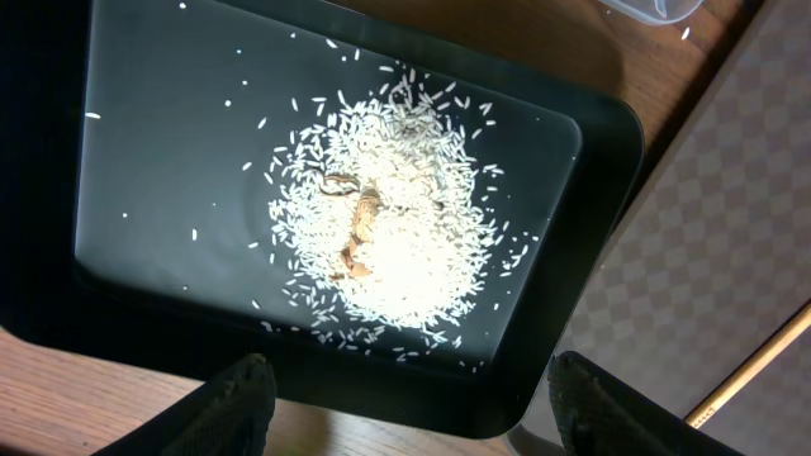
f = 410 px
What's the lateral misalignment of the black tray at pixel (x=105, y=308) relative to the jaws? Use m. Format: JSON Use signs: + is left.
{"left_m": 0.17}
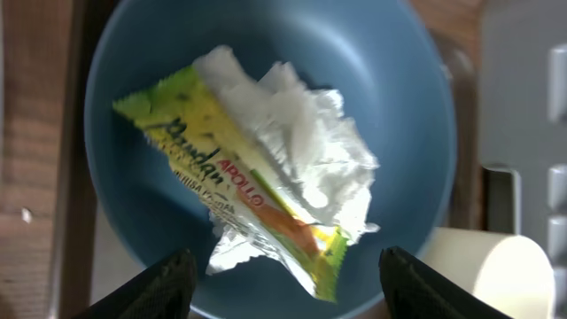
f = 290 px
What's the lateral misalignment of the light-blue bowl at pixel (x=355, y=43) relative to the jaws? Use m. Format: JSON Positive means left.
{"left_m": -0.05}
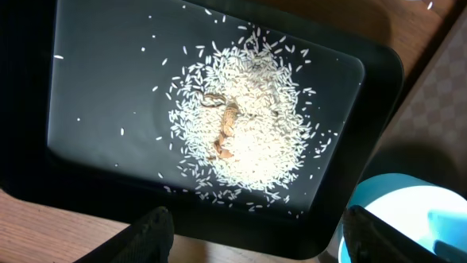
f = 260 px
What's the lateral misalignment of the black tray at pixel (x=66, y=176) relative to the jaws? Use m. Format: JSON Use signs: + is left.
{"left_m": 0.17}
